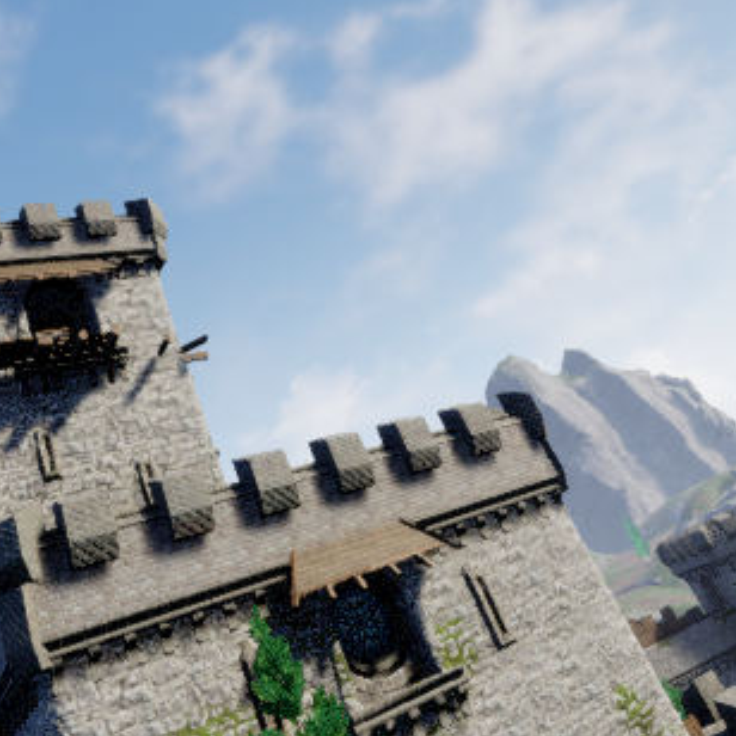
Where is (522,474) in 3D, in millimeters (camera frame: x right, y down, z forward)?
(5617, 3827, 30968)

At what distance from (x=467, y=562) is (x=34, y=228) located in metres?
22.2

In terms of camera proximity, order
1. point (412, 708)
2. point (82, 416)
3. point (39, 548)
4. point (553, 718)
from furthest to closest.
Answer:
point (82, 416) → point (553, 718) → point (412, 708) → point (39, 548)

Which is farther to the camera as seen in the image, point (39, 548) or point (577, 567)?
point (577, 567)

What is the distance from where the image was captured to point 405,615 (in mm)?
26753

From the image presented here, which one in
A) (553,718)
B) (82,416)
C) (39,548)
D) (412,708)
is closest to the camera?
(39,548)

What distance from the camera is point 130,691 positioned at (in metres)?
21.5

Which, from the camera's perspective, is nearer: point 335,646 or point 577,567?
point 335,646

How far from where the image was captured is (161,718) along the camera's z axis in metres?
21.6

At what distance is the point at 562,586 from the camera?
2978 centimetres

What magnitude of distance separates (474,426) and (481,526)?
359 cm

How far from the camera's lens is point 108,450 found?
29836 millimetres

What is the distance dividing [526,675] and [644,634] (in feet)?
169

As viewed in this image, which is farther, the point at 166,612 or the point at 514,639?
the point at 514,639

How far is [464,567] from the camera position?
28205 mm

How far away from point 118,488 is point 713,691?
82.8 feet

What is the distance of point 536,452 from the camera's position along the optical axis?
31.9m

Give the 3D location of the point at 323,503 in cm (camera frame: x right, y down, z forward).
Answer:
(-165, 433, 2643)

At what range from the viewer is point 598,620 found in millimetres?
29788

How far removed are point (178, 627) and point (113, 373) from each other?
39.2ft

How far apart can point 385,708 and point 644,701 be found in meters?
10.0

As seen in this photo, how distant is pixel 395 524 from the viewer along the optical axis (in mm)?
27253

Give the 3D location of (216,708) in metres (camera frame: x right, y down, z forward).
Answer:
(-4.33, 9.13, 22.38)
